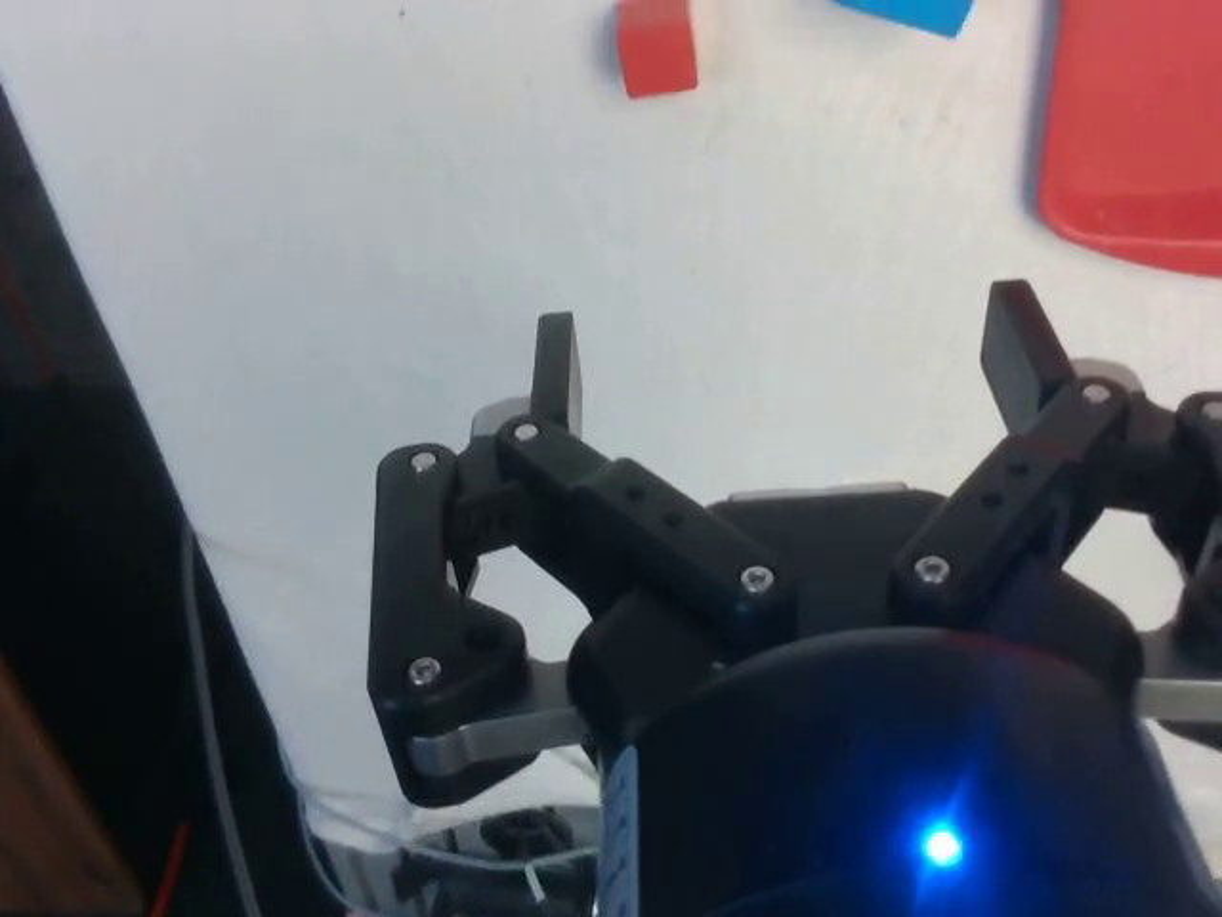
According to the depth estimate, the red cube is 44.9 centimetres from the camera.
